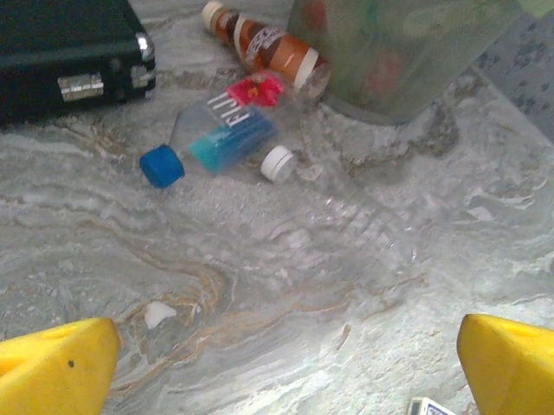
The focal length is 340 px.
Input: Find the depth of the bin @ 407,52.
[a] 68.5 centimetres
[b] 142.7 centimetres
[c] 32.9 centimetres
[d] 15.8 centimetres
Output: [c] 32.9 centimetres
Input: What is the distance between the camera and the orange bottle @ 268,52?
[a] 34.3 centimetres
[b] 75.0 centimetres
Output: [a] 34.3 centimetres
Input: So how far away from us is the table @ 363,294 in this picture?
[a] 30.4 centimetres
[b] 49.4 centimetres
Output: [a] 30.4 centimetres
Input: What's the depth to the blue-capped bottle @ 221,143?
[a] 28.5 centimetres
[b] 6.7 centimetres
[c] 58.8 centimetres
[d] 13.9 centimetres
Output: [a] 28.5 centimetres
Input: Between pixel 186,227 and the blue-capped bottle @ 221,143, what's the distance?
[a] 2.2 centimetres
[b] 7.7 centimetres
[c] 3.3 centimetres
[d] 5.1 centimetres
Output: [b] 7.7 centimetres
